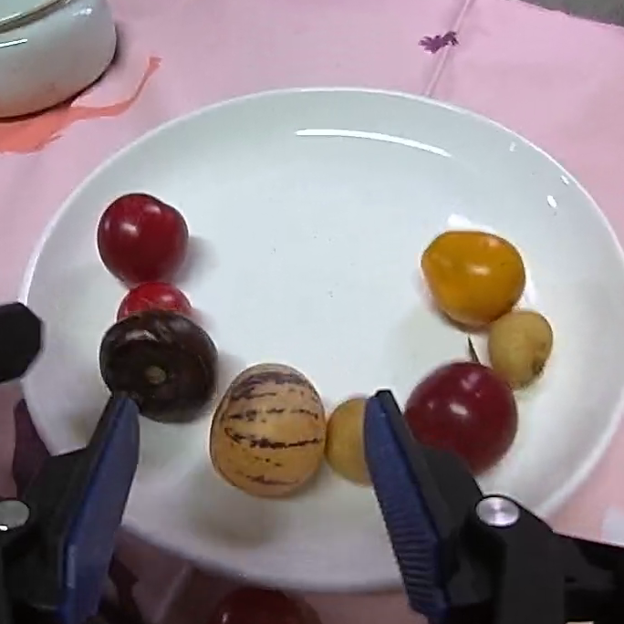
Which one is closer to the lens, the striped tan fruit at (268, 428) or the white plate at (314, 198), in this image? The striped tan fruit is closest.
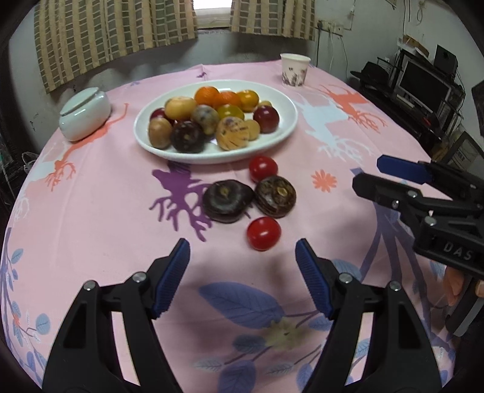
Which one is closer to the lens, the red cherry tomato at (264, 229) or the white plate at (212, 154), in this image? The red cherry tomato is closest.
